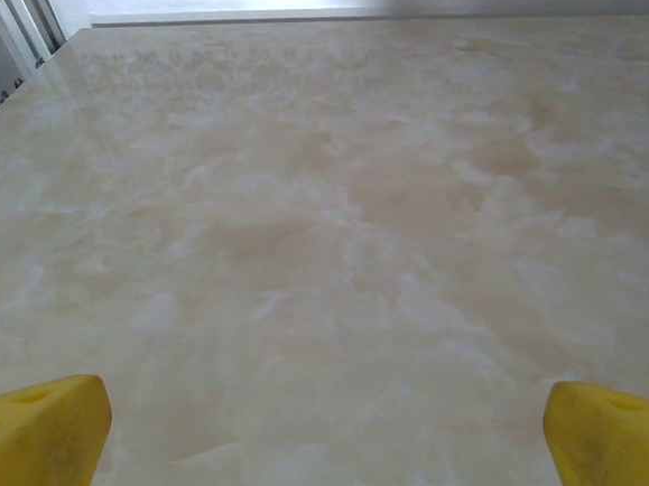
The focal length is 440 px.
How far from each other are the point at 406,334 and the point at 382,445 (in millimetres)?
46

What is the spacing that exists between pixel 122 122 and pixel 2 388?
0.628 feet

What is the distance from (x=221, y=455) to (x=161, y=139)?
207mm

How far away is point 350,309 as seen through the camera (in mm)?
191

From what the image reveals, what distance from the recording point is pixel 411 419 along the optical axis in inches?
6.23

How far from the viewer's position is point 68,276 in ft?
0.693

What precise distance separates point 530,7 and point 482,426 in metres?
0.385

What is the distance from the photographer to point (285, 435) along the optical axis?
15.7 centimetres

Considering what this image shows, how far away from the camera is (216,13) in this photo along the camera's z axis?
41.2cm

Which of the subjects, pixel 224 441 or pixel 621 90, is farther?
pixel 621 90

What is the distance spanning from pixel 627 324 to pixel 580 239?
0.048 metres

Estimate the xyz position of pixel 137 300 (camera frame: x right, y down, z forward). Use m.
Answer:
(-0.085, 0.026, 0.199)

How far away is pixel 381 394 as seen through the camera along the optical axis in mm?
165

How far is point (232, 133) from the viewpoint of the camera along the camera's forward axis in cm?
28.6

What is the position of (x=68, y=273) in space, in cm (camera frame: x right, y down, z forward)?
(-12.4, 1.5, 21.2)

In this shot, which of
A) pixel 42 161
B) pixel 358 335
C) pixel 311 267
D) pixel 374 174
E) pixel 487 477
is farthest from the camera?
pixel 42 161

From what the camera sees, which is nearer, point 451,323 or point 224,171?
point 451,323

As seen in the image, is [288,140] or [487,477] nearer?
[487,477]

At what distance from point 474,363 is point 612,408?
0.319ft

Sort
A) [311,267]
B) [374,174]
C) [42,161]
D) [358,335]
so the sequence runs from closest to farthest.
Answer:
[358,335] → [311,267] → [374,174] → [42,161]

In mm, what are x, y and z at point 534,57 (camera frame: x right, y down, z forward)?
(160, -142, 334)

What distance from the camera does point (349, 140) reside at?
0.274m

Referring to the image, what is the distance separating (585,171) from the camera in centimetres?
24.4
